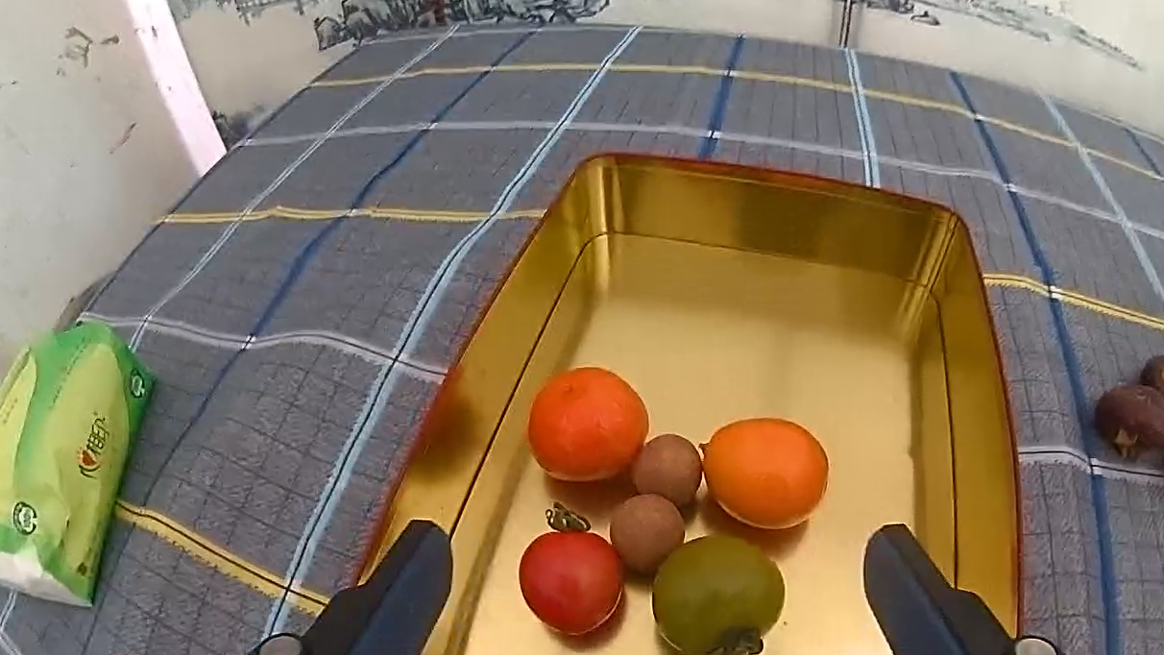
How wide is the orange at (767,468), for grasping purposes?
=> 3.8 cm
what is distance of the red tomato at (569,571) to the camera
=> 15.8 cm
